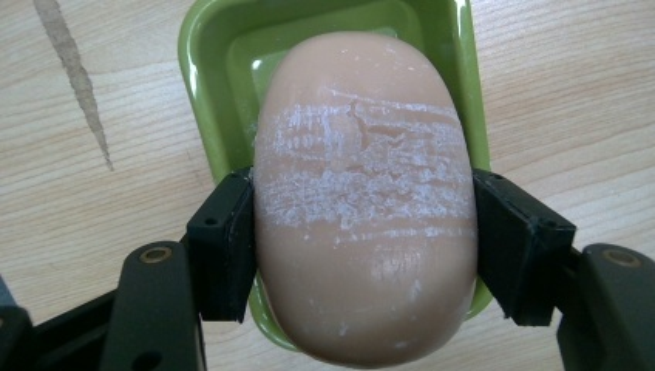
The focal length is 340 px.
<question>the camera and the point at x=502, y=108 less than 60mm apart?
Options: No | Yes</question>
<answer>No</answer>
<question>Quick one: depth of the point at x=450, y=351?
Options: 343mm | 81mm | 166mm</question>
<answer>166mm</answer>
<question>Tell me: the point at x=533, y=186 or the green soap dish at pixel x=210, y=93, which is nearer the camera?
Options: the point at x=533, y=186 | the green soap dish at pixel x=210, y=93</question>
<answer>the green soap dish at pixel x=210, y=93</answer>
